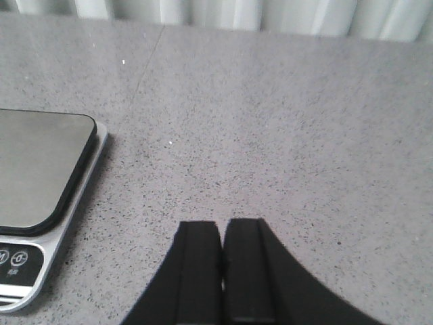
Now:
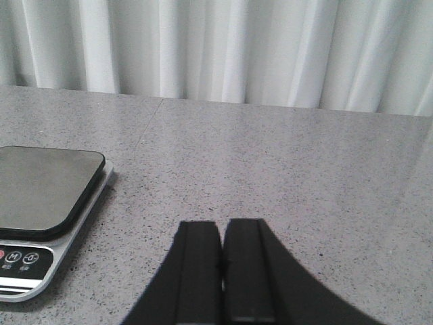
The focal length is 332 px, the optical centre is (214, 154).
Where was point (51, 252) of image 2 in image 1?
[41, 251]
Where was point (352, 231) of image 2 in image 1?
[376, 211]
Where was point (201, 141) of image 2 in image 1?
[208, 88]
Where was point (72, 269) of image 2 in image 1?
[67, 263]
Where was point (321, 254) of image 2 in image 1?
[339, 243]
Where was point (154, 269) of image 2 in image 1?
[155, 263]
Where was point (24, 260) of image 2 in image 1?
[12, 261]
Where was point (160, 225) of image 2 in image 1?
[161, 205]
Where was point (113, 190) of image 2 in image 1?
[109, 159]
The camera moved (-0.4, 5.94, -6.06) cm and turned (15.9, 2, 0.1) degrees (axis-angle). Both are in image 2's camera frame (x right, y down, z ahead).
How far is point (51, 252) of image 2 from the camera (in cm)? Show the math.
Match in image 1: (41, 251)
Lens distortion: small
With the camera's turn undone = (41, 251) rotated by (-15.9, -2, -0.1) degrees = (1, 367)
Disparity in y = 367 − 252 = 115 px
Pixels from centre = 367 − 154 = 213 px
Depth = (focal length × move down − pixels from centre × move ahead) ÷ disparity = (332 × 5.94 − 213 × (-6.06)) ÷ 115 = (1972.08 − (-1290.78)) ÷ 115 = 3262.86 ÷ 115 = 28.4 cm
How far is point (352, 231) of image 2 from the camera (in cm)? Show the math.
Match in image 1: (376, 211)
Lens distortion: small
With the camera's turn undone = (376, 211) rotated by (-15.9, -2, -0.1) degrees = (376, 311)
Disparity in y = 311 − 231 = 80 px
Pixels from centre = 311 − 154 = 157 px
Depth = (focal length × move down − pixels from centre × move ahead) ÷ disparity = (332 × 5.94 − 157 × (-6.06)) ÷ 80 = (1972.08 − (-951.42)) ÷ 80 = 2923.5 ÷ 80 = 36.5 cm
